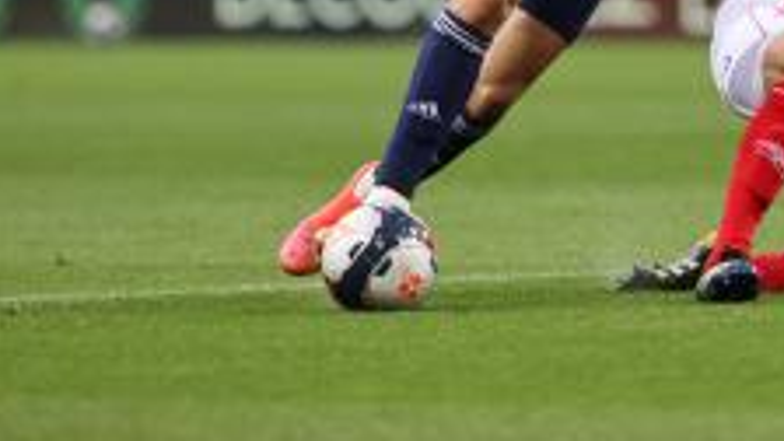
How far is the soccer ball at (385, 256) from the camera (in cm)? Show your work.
Endpoints: (320, 257), (436, 257)
Physical span ≈ 26.5 cm
Span in the image = 436 - 320 = 116 px
Focal length ≈ 7070 px
Depth = focal length × physical span / span in the image = 7070 × 26.5 / 116 = 1615.1 cm
